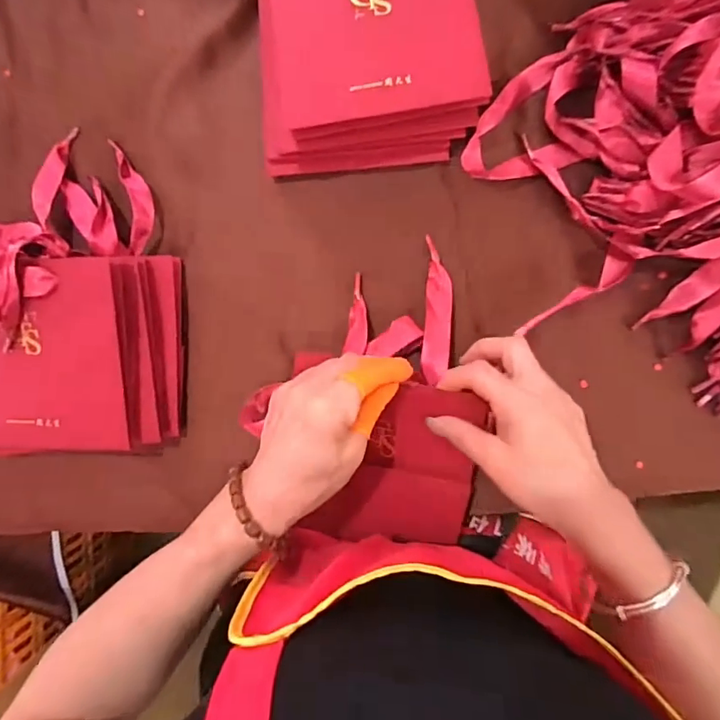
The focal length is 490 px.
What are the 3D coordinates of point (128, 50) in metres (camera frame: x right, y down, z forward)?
(-0.188, -0.251, 0.378)

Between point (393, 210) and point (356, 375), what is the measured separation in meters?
0.158

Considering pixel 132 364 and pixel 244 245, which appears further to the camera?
pixel 244 245

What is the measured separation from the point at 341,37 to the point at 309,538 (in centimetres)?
37.0

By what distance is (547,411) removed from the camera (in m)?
0.291

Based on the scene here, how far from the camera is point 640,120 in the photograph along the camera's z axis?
1.072ft

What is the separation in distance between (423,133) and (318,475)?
0.244 meters

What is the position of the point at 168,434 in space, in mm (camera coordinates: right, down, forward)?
(-146, 56, 373)

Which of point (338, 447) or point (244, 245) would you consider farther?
point (244, 245)

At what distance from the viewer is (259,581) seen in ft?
0.916

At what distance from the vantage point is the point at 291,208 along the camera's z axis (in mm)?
384

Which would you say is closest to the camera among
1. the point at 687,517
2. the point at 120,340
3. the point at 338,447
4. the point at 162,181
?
the point at 338,447

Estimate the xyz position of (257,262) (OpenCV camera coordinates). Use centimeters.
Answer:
(-8.4, -8.0, 39.3)

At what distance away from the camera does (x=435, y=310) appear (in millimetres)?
361

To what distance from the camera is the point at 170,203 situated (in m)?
0.379

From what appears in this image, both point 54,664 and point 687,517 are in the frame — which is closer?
point 54,664

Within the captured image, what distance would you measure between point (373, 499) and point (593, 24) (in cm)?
38.3

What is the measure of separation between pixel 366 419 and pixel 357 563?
81mm

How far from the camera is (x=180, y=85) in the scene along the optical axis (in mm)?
376

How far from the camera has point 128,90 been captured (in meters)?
0.380

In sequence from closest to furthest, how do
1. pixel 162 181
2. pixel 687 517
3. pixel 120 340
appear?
pixel 120 340 < pixel 162 181 < pixel 687 517

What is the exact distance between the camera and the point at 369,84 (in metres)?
0.321

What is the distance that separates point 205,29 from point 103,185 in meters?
0.149
